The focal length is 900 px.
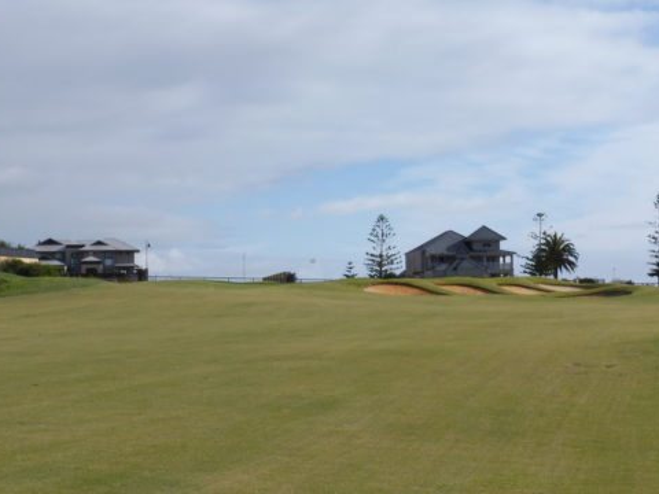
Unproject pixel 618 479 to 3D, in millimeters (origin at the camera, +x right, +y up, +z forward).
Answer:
(2775, -2235, 8608)

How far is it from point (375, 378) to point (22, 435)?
254 inches

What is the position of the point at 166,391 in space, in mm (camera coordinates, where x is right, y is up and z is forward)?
(-2585, -2302, 14289)

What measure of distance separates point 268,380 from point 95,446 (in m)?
5.40

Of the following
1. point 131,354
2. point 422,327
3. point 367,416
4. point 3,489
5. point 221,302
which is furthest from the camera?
point 221,302

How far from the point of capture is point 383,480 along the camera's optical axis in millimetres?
8614

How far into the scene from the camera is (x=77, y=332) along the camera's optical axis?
2695cm

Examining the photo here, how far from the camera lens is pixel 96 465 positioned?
9.17 m

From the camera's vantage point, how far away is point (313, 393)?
13853mm

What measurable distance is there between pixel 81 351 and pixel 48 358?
4.77 feet

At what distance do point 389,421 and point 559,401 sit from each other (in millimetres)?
2898

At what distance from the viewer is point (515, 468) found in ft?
29.8

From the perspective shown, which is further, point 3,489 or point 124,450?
point 124,450

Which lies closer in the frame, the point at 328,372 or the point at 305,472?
the point at 305,472

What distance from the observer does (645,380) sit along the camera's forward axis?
1480 centimetres

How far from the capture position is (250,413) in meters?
12.2

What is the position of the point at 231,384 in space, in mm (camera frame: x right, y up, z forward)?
(-1623, -2282, 14862)

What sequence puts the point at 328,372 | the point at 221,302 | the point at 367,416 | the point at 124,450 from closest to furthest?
the point at 124,450, the point at 367,416, the point at 328,372, the point at 221,302

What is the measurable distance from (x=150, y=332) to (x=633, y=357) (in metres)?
14.1

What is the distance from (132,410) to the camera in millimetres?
12525

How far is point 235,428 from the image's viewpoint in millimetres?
11148

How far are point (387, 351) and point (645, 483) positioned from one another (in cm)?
1082

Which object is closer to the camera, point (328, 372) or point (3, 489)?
point (3, 489)
